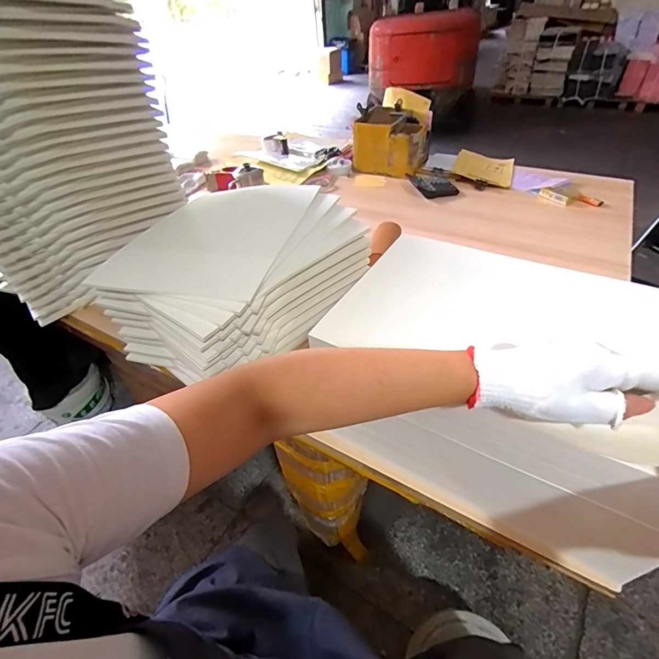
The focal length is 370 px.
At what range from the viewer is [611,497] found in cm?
32.6

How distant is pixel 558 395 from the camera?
285mm

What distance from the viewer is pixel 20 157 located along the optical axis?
0.623 metres

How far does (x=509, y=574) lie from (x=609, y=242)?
3.225ft

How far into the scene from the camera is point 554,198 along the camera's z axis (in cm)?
108.1

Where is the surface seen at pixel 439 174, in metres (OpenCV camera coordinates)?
(0.367, -0.517, 1.247)

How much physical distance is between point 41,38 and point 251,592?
35.93 inches

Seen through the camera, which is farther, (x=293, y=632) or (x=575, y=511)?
(x=293, y=632)

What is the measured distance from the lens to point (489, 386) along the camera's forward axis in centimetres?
30.3

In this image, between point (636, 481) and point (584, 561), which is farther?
point (584, 561)

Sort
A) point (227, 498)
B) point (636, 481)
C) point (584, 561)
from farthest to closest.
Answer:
point (227, 498)
point (584, 561)
point (636, 481)

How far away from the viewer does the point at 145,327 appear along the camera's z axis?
0.597 meters

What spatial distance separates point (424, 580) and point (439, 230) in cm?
103.2

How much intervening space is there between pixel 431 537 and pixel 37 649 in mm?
1250

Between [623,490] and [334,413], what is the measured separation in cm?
25.2

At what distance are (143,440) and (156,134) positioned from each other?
77.1cm

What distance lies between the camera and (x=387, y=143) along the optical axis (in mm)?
1215

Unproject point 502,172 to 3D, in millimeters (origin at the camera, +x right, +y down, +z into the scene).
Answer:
(569, -516, 1237)

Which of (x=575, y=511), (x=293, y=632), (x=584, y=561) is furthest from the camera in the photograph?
(x=293, y=632)

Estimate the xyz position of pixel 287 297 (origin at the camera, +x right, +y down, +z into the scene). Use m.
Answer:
(-0.066, -0.049, 0.584)

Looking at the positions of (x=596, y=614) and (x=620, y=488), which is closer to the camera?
(x=620, y=488)

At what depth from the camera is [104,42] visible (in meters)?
0.661

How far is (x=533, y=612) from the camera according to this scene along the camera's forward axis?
1.056 meters
